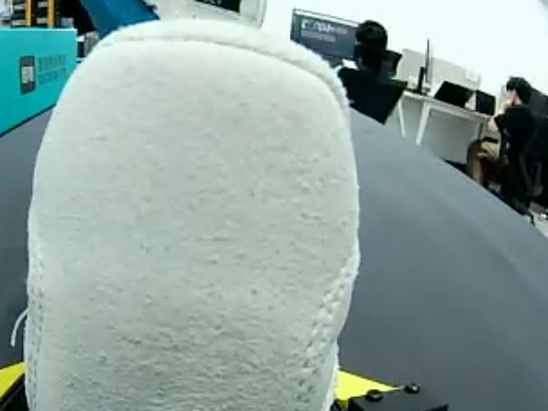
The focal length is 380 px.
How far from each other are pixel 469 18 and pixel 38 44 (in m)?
3.974

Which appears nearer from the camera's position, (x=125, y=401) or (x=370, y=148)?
(x=125, y=401)

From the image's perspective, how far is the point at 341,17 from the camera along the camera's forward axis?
2.997 metres

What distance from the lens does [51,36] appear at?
50.3 cm

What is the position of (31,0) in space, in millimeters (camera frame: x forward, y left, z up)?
(1931, 1534, 1453)

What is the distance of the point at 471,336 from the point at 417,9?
3.666m

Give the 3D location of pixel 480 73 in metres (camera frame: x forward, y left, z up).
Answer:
(3.405, -2.245, 1.349)

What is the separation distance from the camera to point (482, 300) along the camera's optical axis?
22.8 centimetres

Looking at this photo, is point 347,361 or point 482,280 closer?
point 347,361

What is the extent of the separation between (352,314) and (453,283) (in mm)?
97

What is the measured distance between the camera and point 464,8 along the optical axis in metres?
3.118

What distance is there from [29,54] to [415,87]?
3.254m

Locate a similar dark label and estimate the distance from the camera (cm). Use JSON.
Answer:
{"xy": [27, 73], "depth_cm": 43.5}

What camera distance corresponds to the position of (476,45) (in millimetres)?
3293

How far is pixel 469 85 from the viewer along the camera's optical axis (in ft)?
11.061

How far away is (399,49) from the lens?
317.5 cm

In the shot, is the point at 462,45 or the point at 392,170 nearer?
the point at 392,170

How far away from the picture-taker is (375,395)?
8.0 cm
